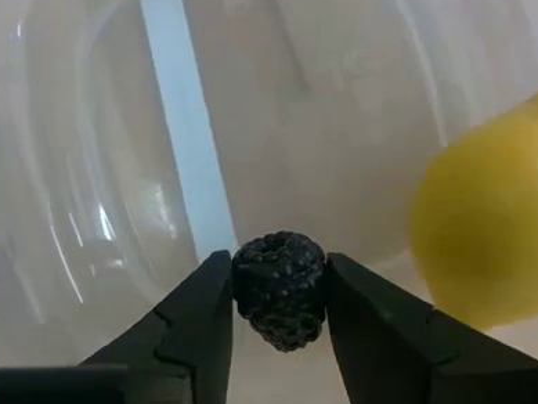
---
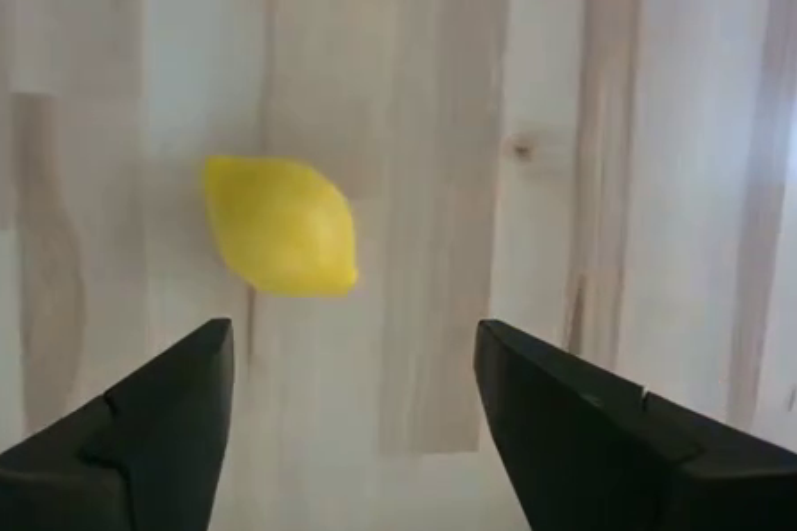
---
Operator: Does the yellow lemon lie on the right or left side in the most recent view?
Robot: left
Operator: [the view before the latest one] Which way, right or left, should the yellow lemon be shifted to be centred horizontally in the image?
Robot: left
